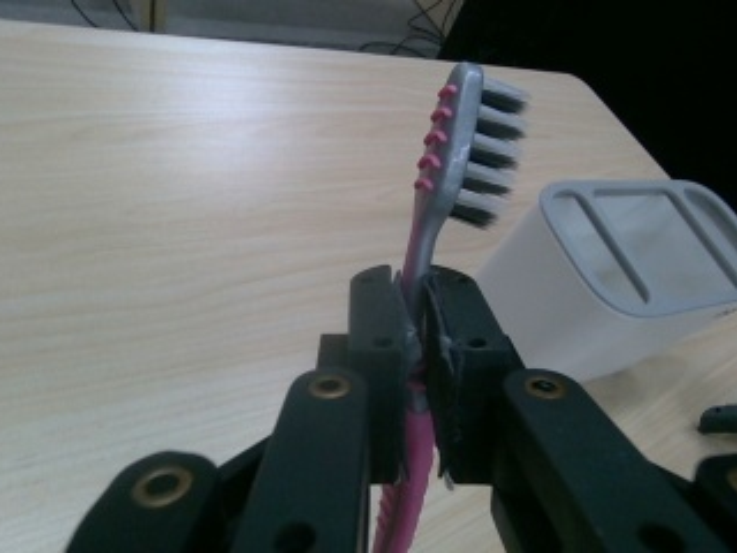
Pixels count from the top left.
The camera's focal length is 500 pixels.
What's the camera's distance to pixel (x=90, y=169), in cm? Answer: It's about 28.7 centimetres away.
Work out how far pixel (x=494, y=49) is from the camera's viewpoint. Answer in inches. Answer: Estimated at 60.5 inches.
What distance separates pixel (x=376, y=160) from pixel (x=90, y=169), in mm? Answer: About 197 millimetres apart.
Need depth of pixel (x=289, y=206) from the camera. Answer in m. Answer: Close to 0.327 metres.
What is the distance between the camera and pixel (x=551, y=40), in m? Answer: Its depth is about 1.407 metres.
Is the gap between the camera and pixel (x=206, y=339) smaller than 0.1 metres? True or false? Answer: False.
